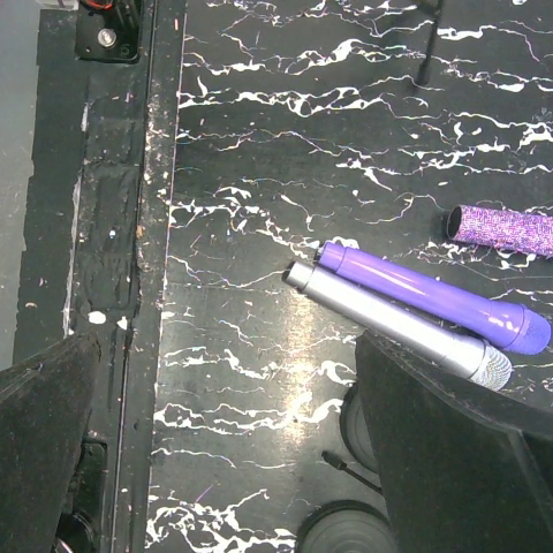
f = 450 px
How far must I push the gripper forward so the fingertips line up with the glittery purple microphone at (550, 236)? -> 240mm.
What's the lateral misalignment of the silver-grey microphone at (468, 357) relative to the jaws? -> Right 230mm.
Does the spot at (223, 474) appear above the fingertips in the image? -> No.
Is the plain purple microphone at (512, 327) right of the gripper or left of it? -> Right.
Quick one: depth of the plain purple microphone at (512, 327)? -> 431mm.
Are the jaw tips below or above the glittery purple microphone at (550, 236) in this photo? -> Below.
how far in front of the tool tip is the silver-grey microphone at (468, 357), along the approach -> 143mm.
